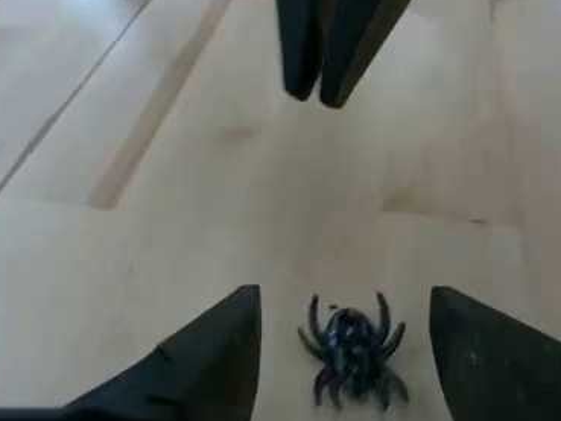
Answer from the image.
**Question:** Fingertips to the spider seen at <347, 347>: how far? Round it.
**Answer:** Roughly 2 cm.

